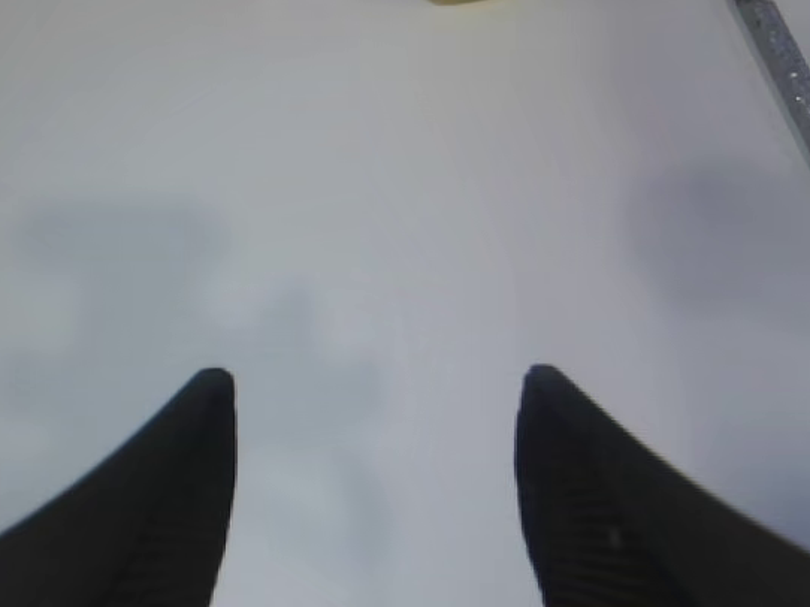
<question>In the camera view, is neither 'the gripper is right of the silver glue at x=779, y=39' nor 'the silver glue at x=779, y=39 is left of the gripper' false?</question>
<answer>no</answer>
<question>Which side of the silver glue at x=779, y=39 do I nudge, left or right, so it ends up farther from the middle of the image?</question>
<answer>left</answer>
